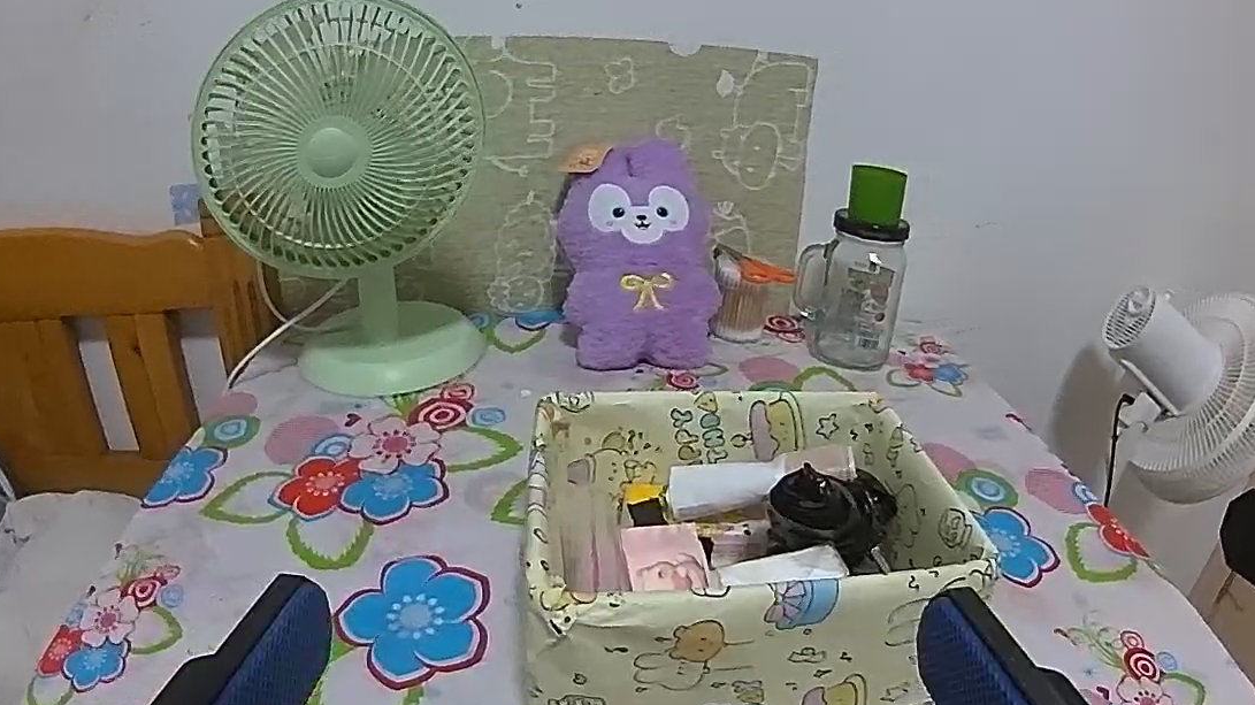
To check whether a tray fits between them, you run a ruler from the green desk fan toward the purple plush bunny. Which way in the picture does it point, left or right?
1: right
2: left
1
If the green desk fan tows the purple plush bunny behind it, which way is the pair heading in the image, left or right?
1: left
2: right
1
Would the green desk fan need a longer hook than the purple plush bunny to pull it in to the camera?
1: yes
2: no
2
